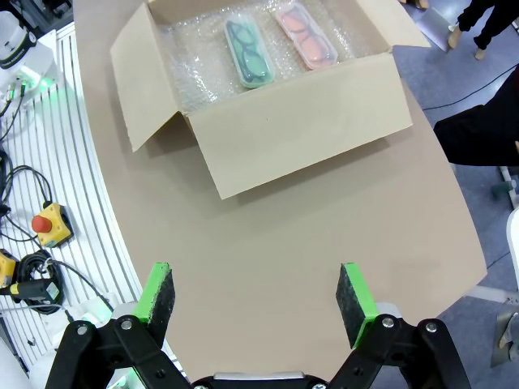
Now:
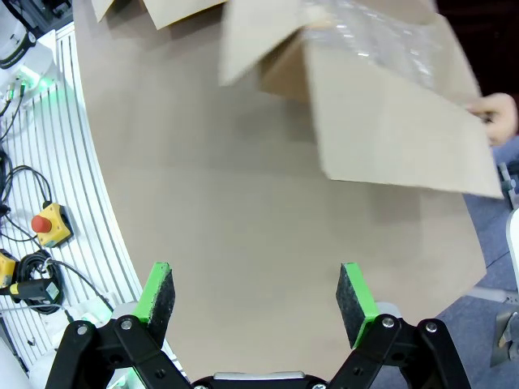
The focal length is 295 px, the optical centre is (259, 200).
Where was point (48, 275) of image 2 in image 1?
[48, 275]
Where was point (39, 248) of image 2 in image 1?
[39, 248]
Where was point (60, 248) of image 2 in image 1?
[60, 248]
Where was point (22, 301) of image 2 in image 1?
[22, 301]
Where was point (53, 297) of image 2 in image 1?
[53, 297]
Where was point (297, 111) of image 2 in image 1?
hidden
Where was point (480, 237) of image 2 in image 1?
[480, 237]
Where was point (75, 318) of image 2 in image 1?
[75, 318]
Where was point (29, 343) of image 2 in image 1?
[29, 343]
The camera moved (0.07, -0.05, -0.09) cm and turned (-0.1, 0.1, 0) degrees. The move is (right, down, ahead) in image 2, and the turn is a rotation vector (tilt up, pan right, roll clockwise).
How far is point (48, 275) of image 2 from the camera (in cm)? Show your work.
Same point in image 1: (48, 275)
Lens distortion: too large to triangulate
Estimated depth ≈ 56.8 cm
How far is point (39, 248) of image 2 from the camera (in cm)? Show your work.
Same point in image 1: (39, 248)
Lens distortion: too large to triangulate
Estimated depth ≈ 58.7 cm
